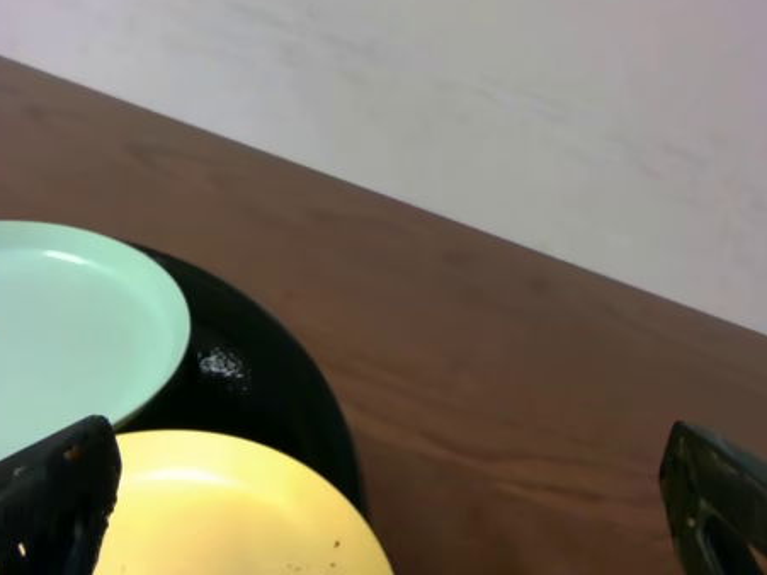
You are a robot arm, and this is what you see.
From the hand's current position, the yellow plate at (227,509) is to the left.
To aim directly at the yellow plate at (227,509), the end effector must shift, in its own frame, down.
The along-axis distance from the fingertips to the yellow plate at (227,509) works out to 0.105 metres.
